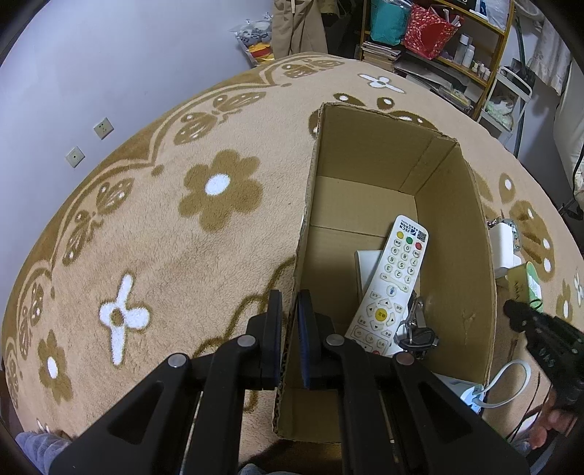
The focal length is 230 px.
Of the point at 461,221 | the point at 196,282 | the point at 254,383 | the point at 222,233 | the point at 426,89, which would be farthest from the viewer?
the point at 426,89

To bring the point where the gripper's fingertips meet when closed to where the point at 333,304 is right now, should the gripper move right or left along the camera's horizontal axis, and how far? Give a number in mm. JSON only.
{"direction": "right", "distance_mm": 43}

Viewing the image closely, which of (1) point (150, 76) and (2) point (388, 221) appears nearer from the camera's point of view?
(2) point (388, 221)

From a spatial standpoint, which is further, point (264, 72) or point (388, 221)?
point (264, 72)

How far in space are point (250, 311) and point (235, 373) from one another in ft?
0.49

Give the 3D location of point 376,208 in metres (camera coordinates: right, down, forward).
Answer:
(0.102, -0.035, 0.248)

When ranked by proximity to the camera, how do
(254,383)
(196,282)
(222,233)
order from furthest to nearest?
1. (222,233)
2. (196,282)
3. (254,383)

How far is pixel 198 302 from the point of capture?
213 mm

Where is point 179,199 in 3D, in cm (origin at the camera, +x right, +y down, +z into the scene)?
(-14.4, -5.2, 27.0)

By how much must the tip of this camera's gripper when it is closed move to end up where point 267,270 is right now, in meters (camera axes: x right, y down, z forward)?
(-0.021, -0.003, 0.094)

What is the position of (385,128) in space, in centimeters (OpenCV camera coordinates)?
(9.2, -10.4, 18.1)

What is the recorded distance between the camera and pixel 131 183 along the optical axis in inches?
11.59

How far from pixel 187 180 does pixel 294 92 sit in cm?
26.3

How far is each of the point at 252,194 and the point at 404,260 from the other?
184 millimetres

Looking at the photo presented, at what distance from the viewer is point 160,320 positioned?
0.671 feet

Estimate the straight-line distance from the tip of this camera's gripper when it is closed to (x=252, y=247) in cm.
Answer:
11.5

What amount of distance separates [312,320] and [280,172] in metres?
0.22

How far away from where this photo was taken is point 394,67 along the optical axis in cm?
81.0

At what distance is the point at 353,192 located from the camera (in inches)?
10.13

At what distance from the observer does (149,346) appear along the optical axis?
191mm

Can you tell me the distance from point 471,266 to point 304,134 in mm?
272

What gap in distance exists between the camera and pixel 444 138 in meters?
0.17

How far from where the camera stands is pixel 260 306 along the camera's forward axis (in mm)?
210

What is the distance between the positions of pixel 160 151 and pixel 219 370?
0.39 m

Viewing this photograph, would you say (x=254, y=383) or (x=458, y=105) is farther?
(x=458, y=105)

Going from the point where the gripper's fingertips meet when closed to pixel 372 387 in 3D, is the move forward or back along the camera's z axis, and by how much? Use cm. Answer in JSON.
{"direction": "back", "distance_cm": 7.6}

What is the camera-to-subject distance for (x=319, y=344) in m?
0.08
